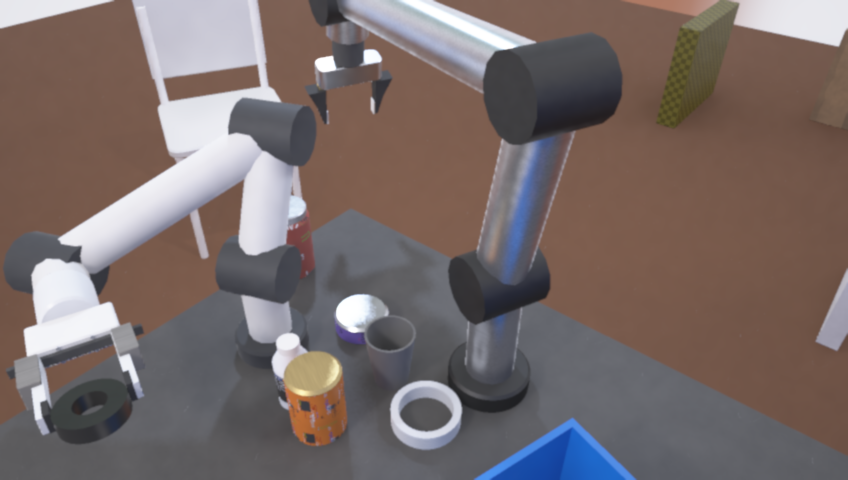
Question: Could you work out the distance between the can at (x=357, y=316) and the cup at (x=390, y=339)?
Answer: 8.6 cm

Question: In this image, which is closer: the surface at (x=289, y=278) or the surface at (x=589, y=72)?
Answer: the surface at (x=589, y=72)

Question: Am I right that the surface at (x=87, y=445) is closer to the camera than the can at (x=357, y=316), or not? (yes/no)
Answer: yes

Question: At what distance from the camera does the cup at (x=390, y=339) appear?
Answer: 93.4 cm

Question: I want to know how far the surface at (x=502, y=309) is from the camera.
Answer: 78.4 cm

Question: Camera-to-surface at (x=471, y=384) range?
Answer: 88.9 cm

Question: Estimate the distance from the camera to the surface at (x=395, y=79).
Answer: 376.4 cm

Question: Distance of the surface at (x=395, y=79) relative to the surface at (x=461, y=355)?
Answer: 305.2 cm

